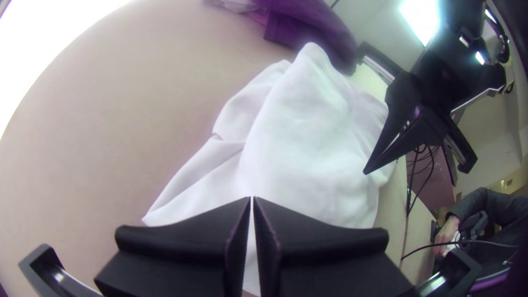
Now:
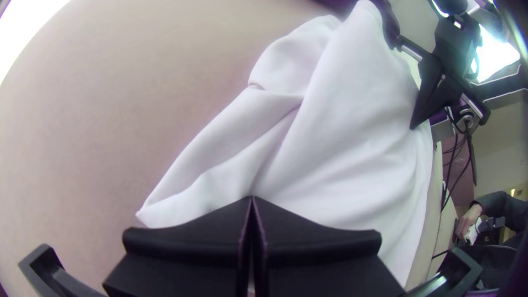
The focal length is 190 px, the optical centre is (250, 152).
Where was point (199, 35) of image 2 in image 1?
[177, 96]
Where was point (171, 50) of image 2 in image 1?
[157, 110]
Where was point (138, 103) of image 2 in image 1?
[139, 150]
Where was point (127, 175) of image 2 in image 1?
[135, 198]
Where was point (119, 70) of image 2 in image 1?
[122, 124]
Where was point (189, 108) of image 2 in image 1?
[173, 154]
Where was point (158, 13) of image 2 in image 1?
[145, 74]
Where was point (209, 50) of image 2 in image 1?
[184, 109]
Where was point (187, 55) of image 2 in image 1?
[169, 114]
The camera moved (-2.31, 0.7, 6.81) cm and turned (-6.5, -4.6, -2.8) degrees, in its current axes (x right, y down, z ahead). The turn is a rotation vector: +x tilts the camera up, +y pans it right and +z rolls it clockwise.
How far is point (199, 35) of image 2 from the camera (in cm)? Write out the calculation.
Match in image 1: (177, 96)
Lens distortion: too large to triangulate
Estimated depth ≈ 14.0 cm
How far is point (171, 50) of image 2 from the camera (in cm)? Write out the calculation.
Match in image 1: (157, 110)
Lens distortion: too large to triangulate
Estimated depth ≈ 12.9 cm
